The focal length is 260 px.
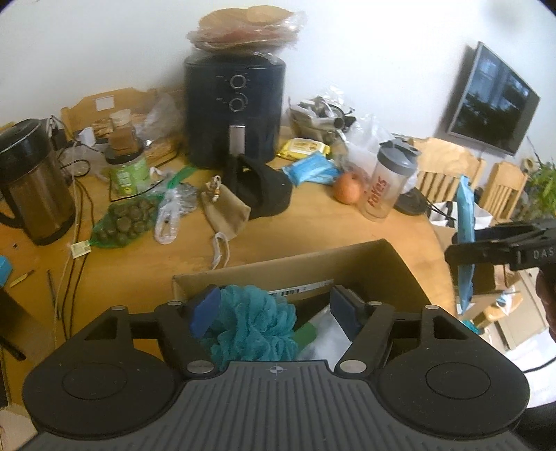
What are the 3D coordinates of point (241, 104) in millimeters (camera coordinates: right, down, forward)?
(-73, -267, 497)

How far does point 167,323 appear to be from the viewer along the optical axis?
7.9 centimetres

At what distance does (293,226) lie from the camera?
526 millimetres

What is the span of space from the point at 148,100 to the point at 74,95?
32.2 centimetres

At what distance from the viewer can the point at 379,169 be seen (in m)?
0.49

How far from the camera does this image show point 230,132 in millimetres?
501

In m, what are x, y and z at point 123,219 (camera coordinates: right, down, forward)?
(-0.286, -0.021, 0.425)

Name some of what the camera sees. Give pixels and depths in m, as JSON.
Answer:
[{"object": "black cap", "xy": [264, 191], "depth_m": 0.478}, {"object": "tan pouch", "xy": [226, 212], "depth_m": 0.477}, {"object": "white cloth", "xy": [323, 333], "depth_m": 0.248}, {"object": "shaker bottle", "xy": [386, 184], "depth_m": 0.491}, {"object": "cardboard box", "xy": [313, 260], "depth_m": 0.276}, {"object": "teal bath pouf", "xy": [254, 323], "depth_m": 0.204}]

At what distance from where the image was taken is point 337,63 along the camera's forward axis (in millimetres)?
791

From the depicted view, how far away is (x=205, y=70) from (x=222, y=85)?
0.05 m

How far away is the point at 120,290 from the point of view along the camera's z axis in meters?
0.37

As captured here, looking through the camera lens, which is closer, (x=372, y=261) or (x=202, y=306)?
(x=202, y=306)

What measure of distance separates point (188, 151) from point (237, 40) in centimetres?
30.9

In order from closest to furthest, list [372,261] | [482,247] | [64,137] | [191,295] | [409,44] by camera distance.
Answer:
1. [482,247]
2. [191,295]
3. [372,261]
4. [64,137]
5. [409,44]

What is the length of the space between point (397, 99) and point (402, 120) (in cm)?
11.8

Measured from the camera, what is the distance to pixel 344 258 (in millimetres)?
292

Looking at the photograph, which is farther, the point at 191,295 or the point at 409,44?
the point at 409,44

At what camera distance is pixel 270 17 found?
0.38 metres
